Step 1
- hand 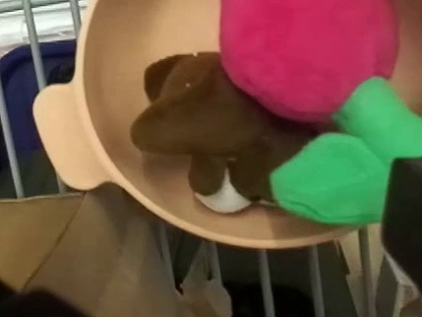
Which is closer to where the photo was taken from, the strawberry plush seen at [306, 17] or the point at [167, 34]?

strawberry plush seen at [306, 17]

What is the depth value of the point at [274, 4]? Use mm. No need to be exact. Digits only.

222

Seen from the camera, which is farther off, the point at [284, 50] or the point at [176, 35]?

point at [176, 35]

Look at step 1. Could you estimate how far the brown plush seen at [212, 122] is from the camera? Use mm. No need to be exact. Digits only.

228

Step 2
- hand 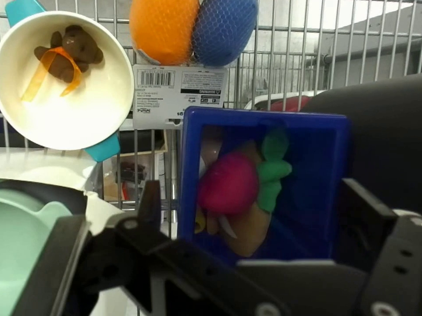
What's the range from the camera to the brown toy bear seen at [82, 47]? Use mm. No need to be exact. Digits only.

307

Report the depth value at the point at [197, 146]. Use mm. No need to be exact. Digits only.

245

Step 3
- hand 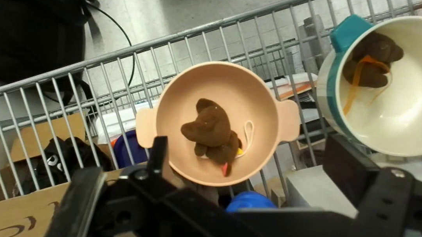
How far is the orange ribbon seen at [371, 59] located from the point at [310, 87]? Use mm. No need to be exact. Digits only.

388

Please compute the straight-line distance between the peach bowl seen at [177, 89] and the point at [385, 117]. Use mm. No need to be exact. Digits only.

217

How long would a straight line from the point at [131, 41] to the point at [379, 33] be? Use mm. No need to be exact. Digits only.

869

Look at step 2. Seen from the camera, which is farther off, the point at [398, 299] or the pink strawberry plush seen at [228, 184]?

pink strawberry plush seen at [228, 184]

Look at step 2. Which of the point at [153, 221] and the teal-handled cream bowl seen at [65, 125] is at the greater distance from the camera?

teal-handled cream bowl seen at [65, 125]

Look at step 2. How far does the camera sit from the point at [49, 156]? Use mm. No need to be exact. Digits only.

302

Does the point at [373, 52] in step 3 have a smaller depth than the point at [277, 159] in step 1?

Nope

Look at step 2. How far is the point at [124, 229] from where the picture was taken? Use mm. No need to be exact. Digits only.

109

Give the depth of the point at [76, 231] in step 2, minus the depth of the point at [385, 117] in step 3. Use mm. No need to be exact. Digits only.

-202

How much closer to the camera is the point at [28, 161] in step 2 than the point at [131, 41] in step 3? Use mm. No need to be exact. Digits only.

721

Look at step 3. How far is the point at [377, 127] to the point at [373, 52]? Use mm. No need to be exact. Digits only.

77

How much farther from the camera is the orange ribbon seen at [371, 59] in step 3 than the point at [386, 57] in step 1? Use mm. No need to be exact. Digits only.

59

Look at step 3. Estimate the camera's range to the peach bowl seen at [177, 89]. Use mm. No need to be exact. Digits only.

281

